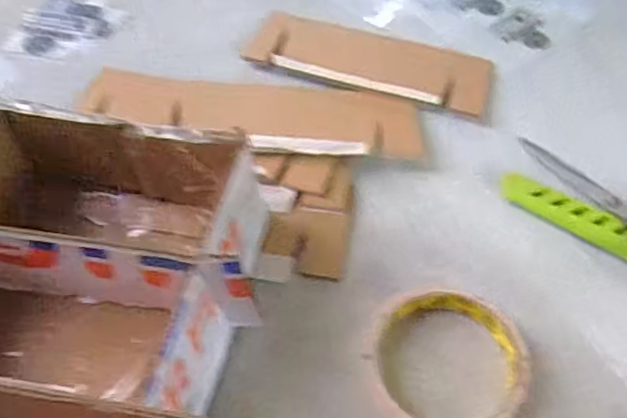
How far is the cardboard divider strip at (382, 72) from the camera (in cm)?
49.0
